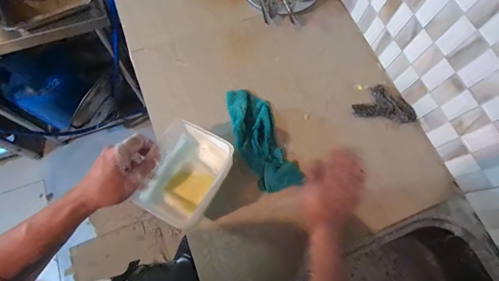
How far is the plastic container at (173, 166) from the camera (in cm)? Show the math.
Opposite edges: (206, 129), (158, 218)
Real size ≈ 18.3 cm
Size in the image = √((206 - 158)² + (218 - 129)²) = 101 px
Focal length ≈ 280 px
Depth = focal length × real size / size in the image = 280 × 18.3 / 101 = 50.7 cm
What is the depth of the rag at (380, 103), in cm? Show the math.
Opposite edges: (351, 105), (416, 115)
Real size ≈ 15.9 cm
Size in the image = √((416 - 351)² + (115 - 105)²) = 66 px
Depth = focal length × real size / size in the image = 280 × 15.9 / 66 = 67.5 cm
